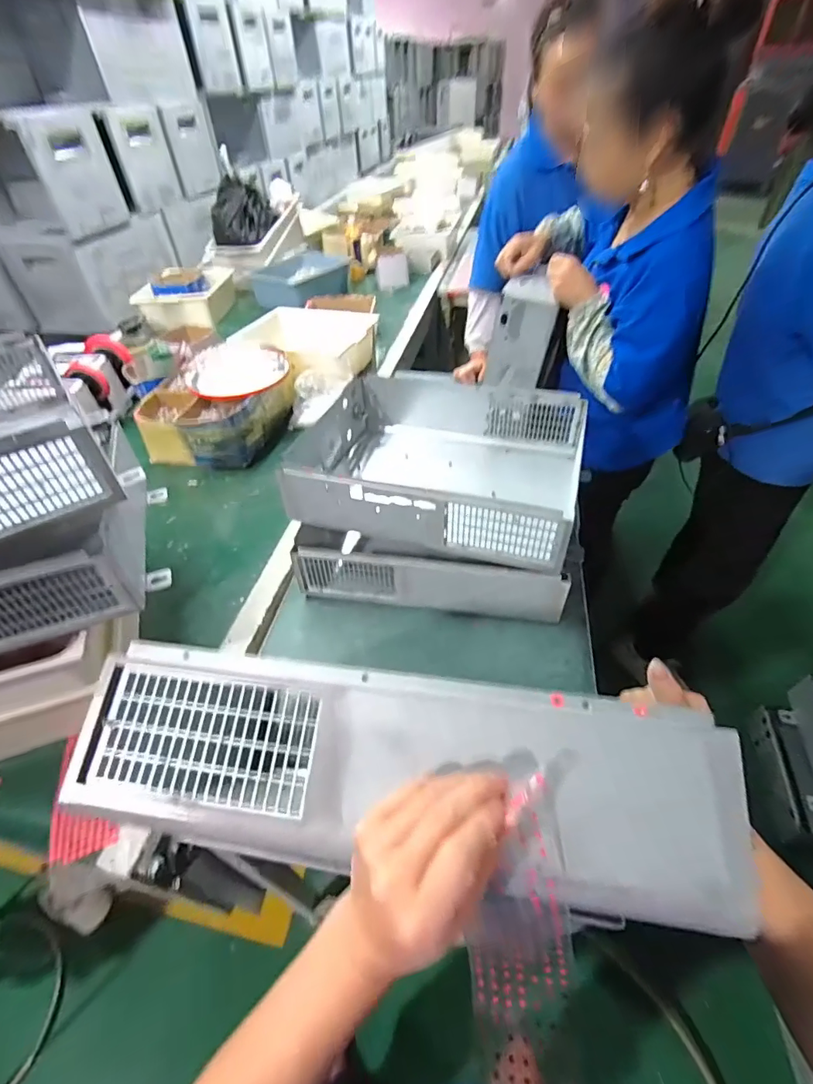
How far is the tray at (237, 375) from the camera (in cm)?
114.0
